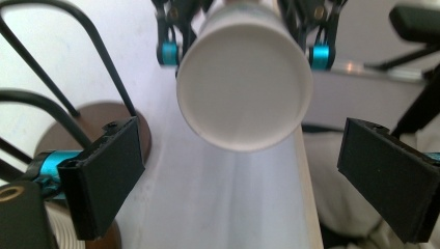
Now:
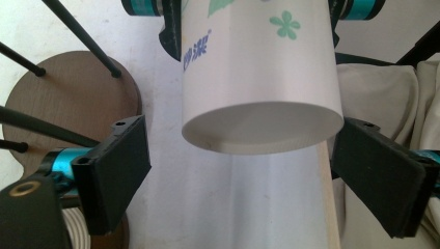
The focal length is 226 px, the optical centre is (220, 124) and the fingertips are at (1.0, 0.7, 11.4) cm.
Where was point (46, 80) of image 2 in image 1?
[78, 121]
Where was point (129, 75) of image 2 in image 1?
[145, 121]
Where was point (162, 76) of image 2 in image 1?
[171, 123]
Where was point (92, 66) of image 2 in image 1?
[117, 112]
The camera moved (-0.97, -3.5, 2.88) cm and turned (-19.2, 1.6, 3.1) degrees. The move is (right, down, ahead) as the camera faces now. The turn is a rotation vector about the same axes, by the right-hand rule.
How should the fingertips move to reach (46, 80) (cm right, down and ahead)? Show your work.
In image 1: (78, 121)
Lens distortion: small
Corrected for the turn = (78, 121) rotated by (19.2, -1.6, -3.1) degrees = (58, 50)
Shift in y = 50 - 80 = -30 px
Pixels from centre = 50 - 124 = -74 px
Depth = (focal length * move down - pixels from centre * move ahead) / shift = (226 * (-3.5) - (-74) * 2.88) / (-30) = (-791 - (-213.12)) / (-30) = -577.88 / (-30) = 19.3 cm
Right of the camera = (x - centre x) * depth / focal length = (46 - 220) * 19.3 / 226 = -14.9 cm
Down from the camera = (y - centre y) * depth / focal length = (80 - 124) * 19.3 / 226 = -3.8 cm
Offset = (right, down, depth) - fingertips = (-14.9, -3.8, 19.3) - (1.0, 0.7, 11.4) = (-15.9, -4.5, 7.9) cm
Would the fingertips close on that exact spot? no
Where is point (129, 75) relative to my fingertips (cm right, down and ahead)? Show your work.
In image 1: (145, 121)
Lens distortion: small
Corrected for the turn = (145, 121) rotated by (19.2, -1.6, -3.1) degrees = (131, 46)
Shift in y = 46 - 75 = -29 px
Pixels from centre = 46 - 124 = -78 px
Depth = (focal length * move down - pixels from centre * move ahead) / shift = (226 * (-3.5) - (-78) * 2.88) / (-29) = (-791 - (-224.64)) / (-29) = -566.36 / (-29) = 19.5 cm
Right of the camera = (x - centre x) * depth / focal length = (129 - 220) * 19.5 / 226 = -7.9 cm
Down from the camera = (y - centre y) * depth / focal length = (75 - 124) * 19.5 / 226 = -4.2 cm
Offset = (right, down, depth) - fingertips = (-7.9, -4.2, 19.5) - (1.0, 0.7, 11.4) = (-8.9, -4.9, 8.1) cm
Would the fingertips close on that exact spot? no
